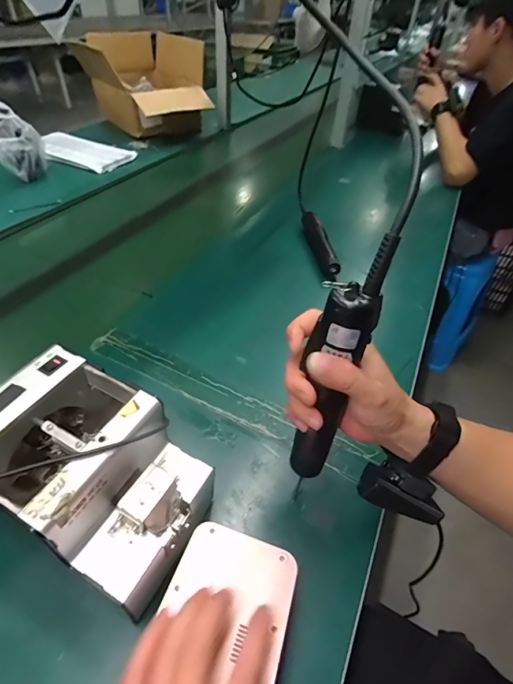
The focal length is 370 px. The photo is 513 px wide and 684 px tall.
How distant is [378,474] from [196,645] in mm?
187

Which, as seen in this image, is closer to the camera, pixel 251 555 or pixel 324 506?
pixel 251 555

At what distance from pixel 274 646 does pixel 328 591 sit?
0.300 feet

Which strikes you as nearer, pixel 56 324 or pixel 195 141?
pixel 56 324

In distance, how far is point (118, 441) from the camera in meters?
0.290

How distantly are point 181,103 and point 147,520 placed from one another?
1321 mm

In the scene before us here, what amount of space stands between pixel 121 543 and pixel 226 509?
0.426 feet

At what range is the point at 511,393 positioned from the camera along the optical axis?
171.1 centimetres

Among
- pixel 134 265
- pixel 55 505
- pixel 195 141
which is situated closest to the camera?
pixel 55 505

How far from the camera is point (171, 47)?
1.307 metres

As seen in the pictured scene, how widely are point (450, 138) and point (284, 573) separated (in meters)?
1.145

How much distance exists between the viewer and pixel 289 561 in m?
0.331

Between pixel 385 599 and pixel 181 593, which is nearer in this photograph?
pixel 181 593

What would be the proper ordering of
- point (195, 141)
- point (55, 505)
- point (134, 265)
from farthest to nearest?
point (195, 141)
point (134, 265)
point (55, 505)

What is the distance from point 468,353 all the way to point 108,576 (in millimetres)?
1772

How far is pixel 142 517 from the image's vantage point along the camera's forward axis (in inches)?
11.58

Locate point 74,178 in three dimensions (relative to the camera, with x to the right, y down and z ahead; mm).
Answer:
(-498, -446, 1023)

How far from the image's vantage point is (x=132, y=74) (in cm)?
140.6

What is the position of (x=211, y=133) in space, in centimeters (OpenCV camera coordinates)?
(-16.3, -75.9, 136.2)

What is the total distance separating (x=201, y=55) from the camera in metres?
1.183

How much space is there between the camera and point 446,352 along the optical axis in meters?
1.549

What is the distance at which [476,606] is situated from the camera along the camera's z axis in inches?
37.62

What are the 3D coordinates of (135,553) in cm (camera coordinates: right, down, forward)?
(-9.6, 16.8, 29.7)
